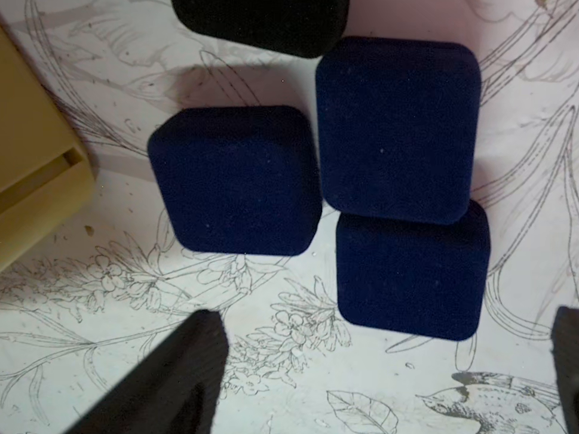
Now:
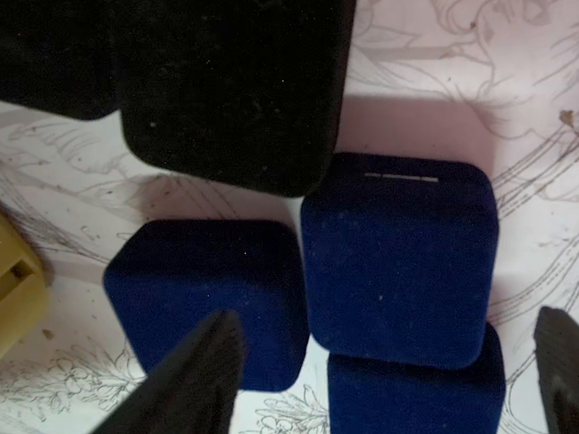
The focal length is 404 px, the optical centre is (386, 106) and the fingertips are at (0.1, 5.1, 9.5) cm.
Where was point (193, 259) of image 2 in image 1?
[223, 129]
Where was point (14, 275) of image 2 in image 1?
[66, 160]
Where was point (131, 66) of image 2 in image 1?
out of view
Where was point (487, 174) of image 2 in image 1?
[474, 54]
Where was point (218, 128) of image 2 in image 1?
out of view
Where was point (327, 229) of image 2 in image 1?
[337, 84]
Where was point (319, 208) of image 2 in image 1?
[331, 64]
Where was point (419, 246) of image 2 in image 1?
[414, 97]
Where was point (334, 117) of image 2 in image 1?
out of view
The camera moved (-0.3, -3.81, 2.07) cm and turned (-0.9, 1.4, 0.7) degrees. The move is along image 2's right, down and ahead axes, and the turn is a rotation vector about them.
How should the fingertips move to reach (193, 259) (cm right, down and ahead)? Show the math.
Match in image 1: (223, 129)
Lens distortion: small
With the camera's turn undone = (223, 129) rotated by (0.9, -1.4, -0.7) degrees = (212, 125)
Shift in y = 125 − 259 = -134 px
Pixels from centre = 125 − 106 = 19 px
Depth = (focal length × move down − pixels from centre × move ahead) / shift = (404 × (-3.81) − 19 × 2.07) / (-134) = (-1539.24 − 39.33) / (-134) = -1578.57 / (-134) = 11.8 cm
Right of the camera ≈ -5.7 cm
Down from the camera ≈ 4.2 cm
From the fingertips = (right, down, depth) − fingertips = (-5.7, 4.2, 11.8) − (0.1, 5.1, 9.5) = (-5.8, -0.9, 2.3) cm
Between the fingers? no
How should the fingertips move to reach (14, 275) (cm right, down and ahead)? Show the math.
Match in image 1: (66, 160)
Lens distortion: small
With the camera's turn undone = (66, 160) rotated by (0.9, -1.4, -0.7) degrees = (51, 159)
Shift in y = 159 − 275 = -116 px
Pixels from centre = 159 − 106 = 53 px
Depth = (focal length × move down − pixels from centre × move ahead) / shift = (404 × (-3.81) − 53 × 2.07) / (-116) = (-1539.24 − 109.71) / (-116) = -1648.95 / (-116) = 14.2 cm
Right of the camera ≈ -13.1 cm
Down from the camera ≈ 5.6 cm
From the fingertips = (right, down, depth) − fingertips = (-13.1, 5.6, 14.2) − (0.1, 5.1, 9.5) = (-13.2, 0.5, 4.7) cm
Between the fingers? no
